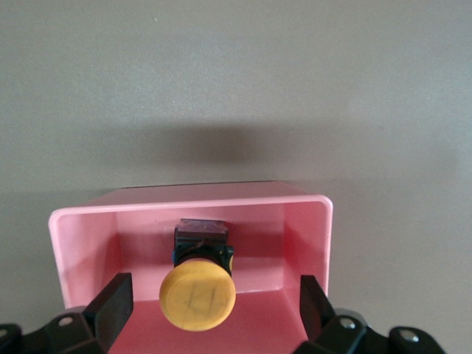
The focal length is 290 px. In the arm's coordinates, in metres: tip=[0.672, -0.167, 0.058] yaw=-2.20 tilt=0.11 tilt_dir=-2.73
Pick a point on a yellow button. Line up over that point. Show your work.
Yellow button: pixel (198, 296)
Going straight down, the gripper lands at: (219, 282)
Error right in the image ≈ -0.011 m
Error up in the image ≈ 0.005 m (measured parallel to the ground, though from here the point appears below the landing spot)
Image right, in the arm's axes = (cos(yaw), sin(yaw)) = (cos(-2.20), sin(-2.20)) = (-0.589, -0.808)
Image up, in the arm's axes = (-sin(yaw), cos(yaw)) = (0.808, -0.589)
Move = error right × image right + error up × image up = -0.011 × (-0.589, -0.808) + 0.005 × (0.808, -0.589) = (0.011, 0.006) m
Target = tip + move = (0.672, -0.167) + (0.011, 0.006) = (0.683, -0.161) m
Length of the move = √(0.011² + 0.006²) = 0.013 m
Lined up to begin with (within 0.02 m)? 0.013 < 0.02, so yes
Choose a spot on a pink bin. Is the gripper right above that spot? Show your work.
Pink bin: pixel (310, 236)
Going straight down, the gripper lands at: (219, 282)
Error right in the image ≈ 0.058 m
Error up in the image ≈ 0.019 m
Image right, in the arm's axes = (cos(yaw), sin(yaw)) = (cos(-2.20), sin(-2.20)) = (-0.589, -0.808)
Image up, in the arm's axes = (-sin(yaw), cos(yaw)) = (0.808, -0.589)
Move = error right × image right + error up × image up = 0.058 × (-0.589, -0.808) + 0.019 × (0.808, -0.589) = (-0.019, -0.058) m
Target = tip + move = (0.672, -0.167) + (-0.019, -0.058) = (0.653, -0.225) m
Length of the move = √((-0.019)² + (-0.058)²) = 0.061 m
Lined up (within 0.02 m)? 0.061 ≥ 0.02, so no
